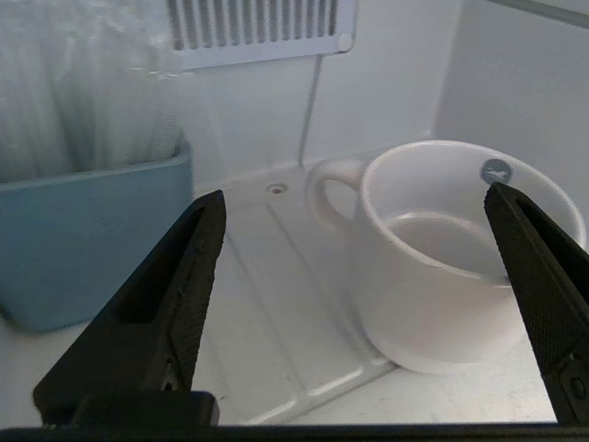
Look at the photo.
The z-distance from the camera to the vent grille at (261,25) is 21.6 cm.
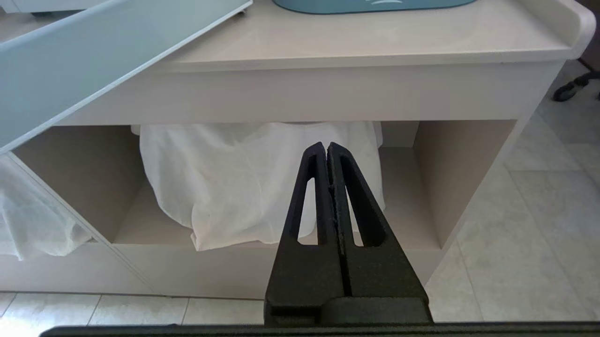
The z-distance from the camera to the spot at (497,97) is 38.7 cm.
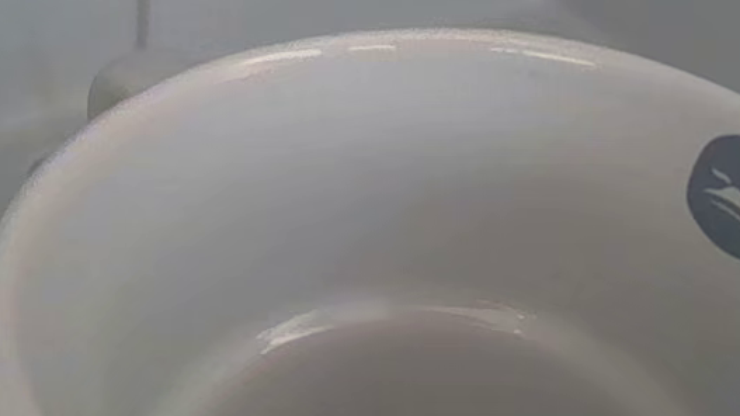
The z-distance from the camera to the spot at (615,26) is 23.9 cm.
